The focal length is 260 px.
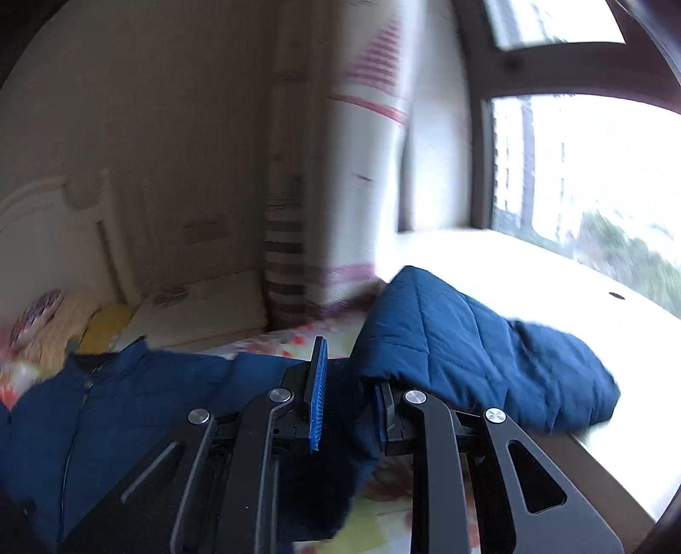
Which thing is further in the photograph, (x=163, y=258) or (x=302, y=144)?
(x=163, y=258)

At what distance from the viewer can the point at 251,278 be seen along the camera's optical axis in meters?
0.94

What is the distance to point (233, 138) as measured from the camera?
2.702 feet

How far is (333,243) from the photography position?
37.0cm

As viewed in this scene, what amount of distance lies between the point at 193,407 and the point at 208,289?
732 mm

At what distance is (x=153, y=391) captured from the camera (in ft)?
0.79

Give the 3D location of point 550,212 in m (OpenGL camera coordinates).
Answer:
(0.584, 0.195, -0.547)

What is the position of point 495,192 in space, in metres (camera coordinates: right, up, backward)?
(0.476, 0.277, -0.682)

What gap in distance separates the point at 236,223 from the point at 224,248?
0.358 feet

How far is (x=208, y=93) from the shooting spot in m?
0.70

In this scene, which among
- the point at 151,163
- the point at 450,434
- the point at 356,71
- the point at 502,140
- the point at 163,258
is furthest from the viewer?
the point at 163,258

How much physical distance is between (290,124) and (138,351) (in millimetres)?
408

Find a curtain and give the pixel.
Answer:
(341,192)

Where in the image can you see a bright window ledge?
(553,290)

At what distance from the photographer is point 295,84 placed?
0.28m

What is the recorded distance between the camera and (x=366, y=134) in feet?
1.01

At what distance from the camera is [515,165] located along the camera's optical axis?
1.978 ft

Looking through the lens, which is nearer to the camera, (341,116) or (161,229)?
(341,116)

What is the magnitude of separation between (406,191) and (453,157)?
0.20 meters
